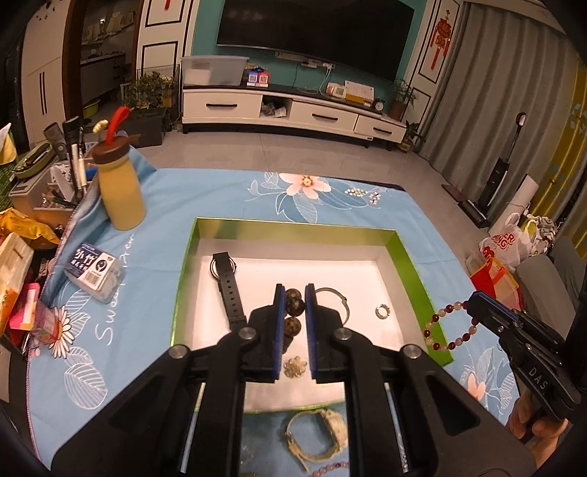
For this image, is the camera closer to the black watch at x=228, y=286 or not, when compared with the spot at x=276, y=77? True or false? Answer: True
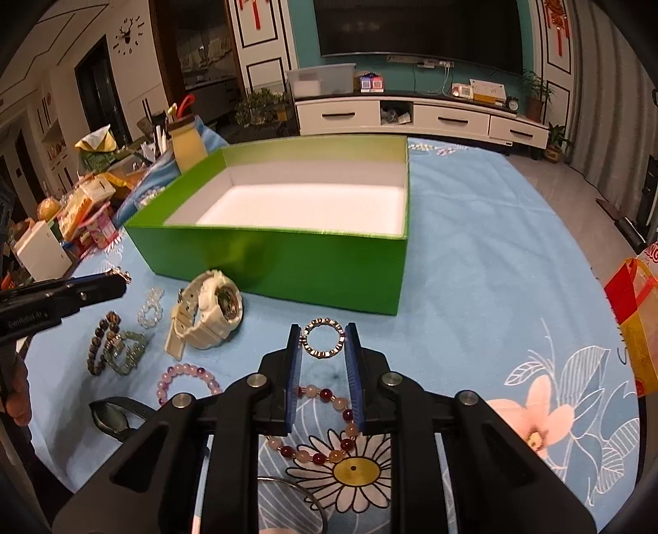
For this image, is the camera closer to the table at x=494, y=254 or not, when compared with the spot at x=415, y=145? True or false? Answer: True
